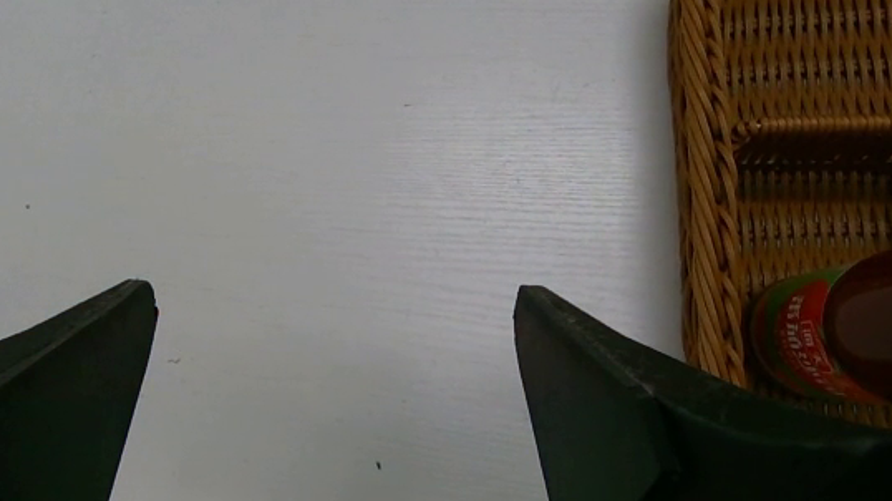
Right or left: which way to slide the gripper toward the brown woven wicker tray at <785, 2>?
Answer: right
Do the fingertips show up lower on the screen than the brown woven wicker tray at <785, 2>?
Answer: yes
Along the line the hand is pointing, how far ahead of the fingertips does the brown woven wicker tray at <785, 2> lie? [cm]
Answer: about 21.3 centimetres
